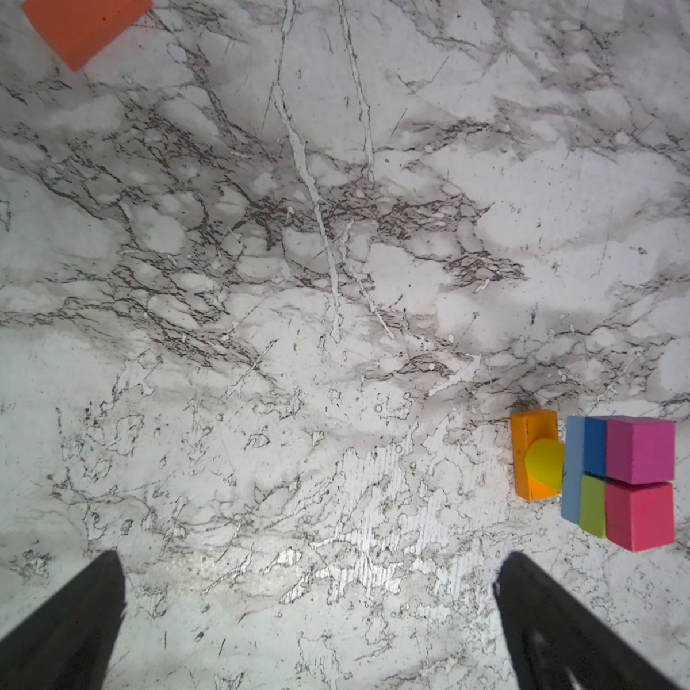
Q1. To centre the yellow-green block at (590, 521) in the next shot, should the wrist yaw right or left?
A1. right

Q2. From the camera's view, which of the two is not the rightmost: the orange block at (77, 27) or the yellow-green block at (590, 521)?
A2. the orange block

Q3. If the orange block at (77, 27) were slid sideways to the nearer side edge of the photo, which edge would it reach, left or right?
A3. left

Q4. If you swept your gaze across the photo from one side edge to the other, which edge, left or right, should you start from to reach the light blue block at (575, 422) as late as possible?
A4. left

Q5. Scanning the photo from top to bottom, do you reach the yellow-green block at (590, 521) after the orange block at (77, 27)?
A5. yes

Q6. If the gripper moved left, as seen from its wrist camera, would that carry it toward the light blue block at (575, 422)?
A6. no

